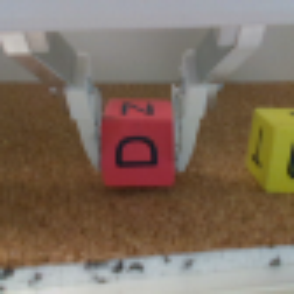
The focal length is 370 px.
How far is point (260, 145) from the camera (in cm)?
19.4
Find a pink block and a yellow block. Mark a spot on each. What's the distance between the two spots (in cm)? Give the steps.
Pink block: pixel (138, 145), depth ≈ 17.2 cm
Yellow block: pixel (271, 159), depth ≈ 18.1 cm
Offset across the image ≈ 6.5 cm
Depth offset = 18.1 − 17.2 = 0.9 cm
Straight-line distance = √(offset across the image² + depth offset²) = √(6.5² + 0.9²) = 6.6 cm
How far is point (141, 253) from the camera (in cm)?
14.3
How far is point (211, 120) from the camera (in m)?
0.299
